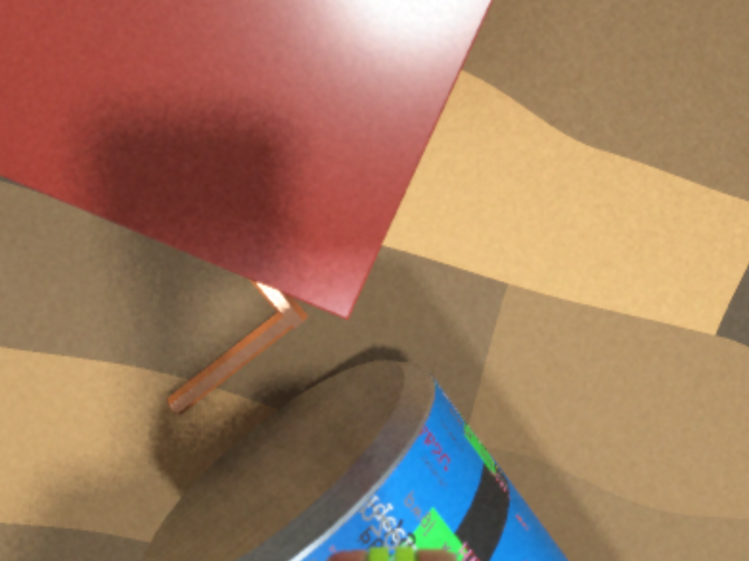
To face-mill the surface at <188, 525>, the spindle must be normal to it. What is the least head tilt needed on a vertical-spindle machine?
~90°
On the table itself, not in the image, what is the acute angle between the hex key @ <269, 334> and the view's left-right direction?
~38°
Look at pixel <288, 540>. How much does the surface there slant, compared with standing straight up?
~43°
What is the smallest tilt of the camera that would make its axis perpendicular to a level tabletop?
~13°
